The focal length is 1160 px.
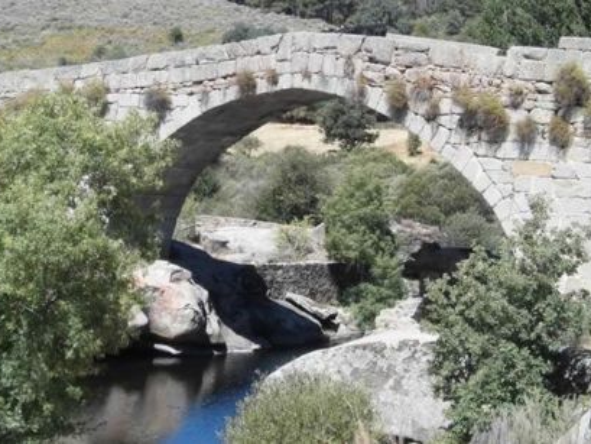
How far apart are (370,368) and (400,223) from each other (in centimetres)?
2382

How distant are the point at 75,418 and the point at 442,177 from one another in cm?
2511

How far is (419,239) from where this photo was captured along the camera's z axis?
32533 mm

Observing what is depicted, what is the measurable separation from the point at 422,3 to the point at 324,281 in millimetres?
32970

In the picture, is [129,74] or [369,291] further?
[369,291]

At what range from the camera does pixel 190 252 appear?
2489 cm

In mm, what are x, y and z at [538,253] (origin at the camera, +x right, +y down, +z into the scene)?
(2000, 262, 9631)

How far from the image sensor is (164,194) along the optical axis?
22.2 metres

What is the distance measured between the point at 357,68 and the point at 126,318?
22.7ft

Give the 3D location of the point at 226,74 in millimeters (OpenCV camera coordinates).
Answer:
(-1109, -2356, 18521)

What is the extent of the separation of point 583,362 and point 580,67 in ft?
19.4

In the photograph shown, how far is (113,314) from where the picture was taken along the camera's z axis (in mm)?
10570

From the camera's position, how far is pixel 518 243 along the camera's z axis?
10003 mm

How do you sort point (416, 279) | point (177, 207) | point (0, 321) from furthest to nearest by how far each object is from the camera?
point (416, 279) > point (177, 207) > point (0, 321)

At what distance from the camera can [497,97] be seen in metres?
15.2

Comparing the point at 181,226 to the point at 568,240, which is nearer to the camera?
the point at 568,240

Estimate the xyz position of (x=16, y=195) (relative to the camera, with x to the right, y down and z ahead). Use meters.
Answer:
(-2.45, -0.23, 10.11)

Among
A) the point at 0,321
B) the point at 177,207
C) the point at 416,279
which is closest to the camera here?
the point at 0,321

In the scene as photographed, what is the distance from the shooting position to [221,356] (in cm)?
2164

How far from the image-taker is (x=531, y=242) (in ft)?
32.2

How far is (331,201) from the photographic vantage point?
27463 mm

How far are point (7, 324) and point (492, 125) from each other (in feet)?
25.4
